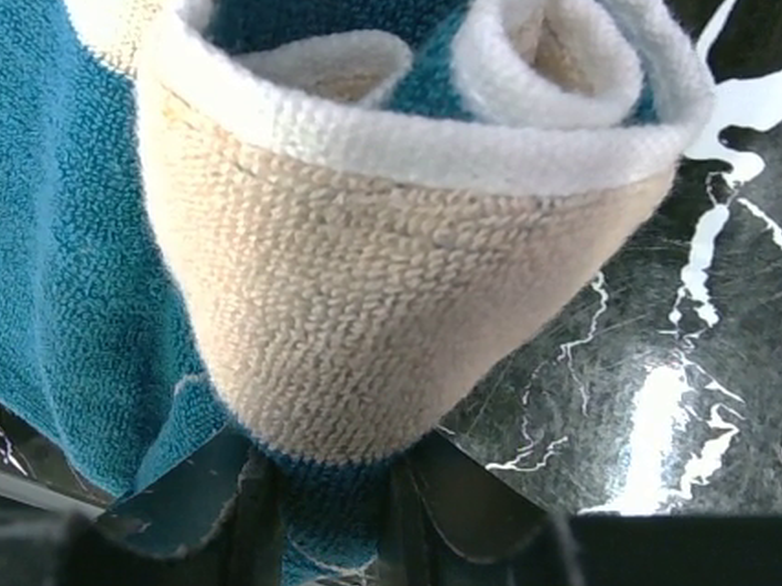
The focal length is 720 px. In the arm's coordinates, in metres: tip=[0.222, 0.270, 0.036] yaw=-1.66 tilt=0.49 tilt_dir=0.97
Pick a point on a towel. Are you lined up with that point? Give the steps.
Towel: pixel (198, 143)
Spot straight below the gripper: (381, 317)
Gap right in the picture: about 0.006 m (measured parallel to the ground, though from here the point appears left of the landing spot)
Gap up in the picture: about 0.073 m
Picture right, in the arm's axes = (cos(yaw), sin(yaw)) = (cos(-1.66), sin(-1.66)) = (-0.089, -0.996)
Picture up, in the arm's axes = (-sin(yaw), cos(yaw)) = (0.996, -0.089)
Move = gap right * picture right + gap up * picture up = 0.006 * (-0.089, -0.996) + 0.073 * (0.996, -0.089) = (0.072, -0.012) m
New position = tip + move = (0.222, 0.270) + (0.072, -0.012) = (0.294, 0.258) m
Length of the move = sqrt(0.072^2 + (-0.012)^2) = 0.073 m
Lined up (within 0.02 m)? 0.073 >= 0.02, so no
